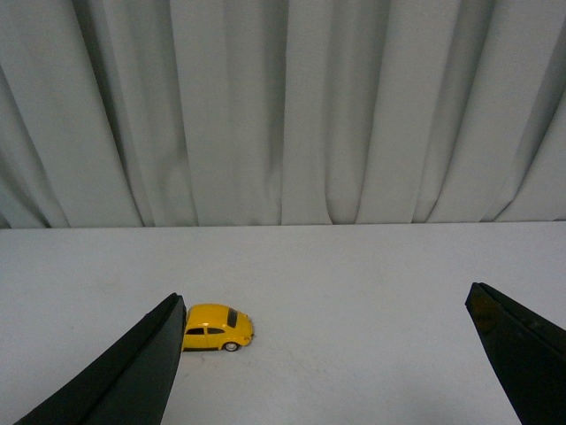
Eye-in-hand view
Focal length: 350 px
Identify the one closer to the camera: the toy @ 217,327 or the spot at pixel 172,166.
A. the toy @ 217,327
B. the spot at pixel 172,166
A. the toy @ 217,327
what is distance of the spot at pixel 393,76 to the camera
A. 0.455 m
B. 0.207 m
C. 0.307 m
A. 0.455 m
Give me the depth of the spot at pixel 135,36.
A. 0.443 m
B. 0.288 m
A. 0.443 m
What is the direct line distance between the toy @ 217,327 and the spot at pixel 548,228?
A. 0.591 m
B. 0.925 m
A. 0.591 m
